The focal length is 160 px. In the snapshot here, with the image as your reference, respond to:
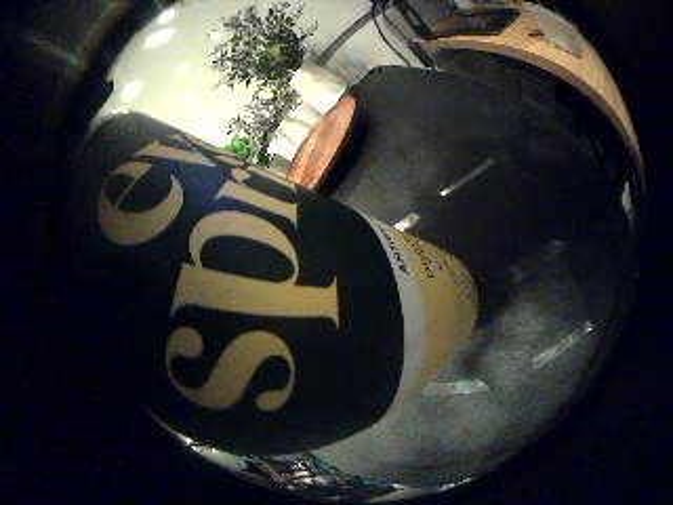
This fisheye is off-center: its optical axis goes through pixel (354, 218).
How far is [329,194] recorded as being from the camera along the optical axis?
263 mm

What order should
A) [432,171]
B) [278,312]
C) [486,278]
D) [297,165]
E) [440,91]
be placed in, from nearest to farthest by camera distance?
[278,312], [486,278], [432,171], [440,91], [297,165]

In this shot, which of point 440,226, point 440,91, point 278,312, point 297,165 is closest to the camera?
point 278,312

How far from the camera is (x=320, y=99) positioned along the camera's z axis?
32.6cm

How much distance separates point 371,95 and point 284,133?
0.813 ft

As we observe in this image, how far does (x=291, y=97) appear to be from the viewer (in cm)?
35.5

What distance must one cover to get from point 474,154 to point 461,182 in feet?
0.092

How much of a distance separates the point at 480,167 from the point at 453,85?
5.35 inches

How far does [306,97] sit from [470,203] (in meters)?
0.421

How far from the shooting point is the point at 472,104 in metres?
0.119

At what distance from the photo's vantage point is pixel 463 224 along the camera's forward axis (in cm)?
10.1

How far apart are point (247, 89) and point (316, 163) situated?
0.326 metres

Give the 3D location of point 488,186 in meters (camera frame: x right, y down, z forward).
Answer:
(0.096, -0.020, 0.094)

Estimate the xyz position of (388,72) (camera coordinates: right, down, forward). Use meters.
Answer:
(0.072, -0.341, 0.295)

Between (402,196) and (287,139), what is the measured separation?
1.346 ft

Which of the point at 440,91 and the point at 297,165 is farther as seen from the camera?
the point at 297,165

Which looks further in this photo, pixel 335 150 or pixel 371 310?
pixel 335 150

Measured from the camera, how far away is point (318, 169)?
24.1 centimetres

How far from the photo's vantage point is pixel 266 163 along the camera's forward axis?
14.80 inches

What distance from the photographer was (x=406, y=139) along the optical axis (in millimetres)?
173

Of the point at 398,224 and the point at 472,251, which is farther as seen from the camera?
the point at 398,224

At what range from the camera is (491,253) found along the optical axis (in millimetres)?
81

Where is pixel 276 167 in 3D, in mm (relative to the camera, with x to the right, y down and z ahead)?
(-240, -136, 420)
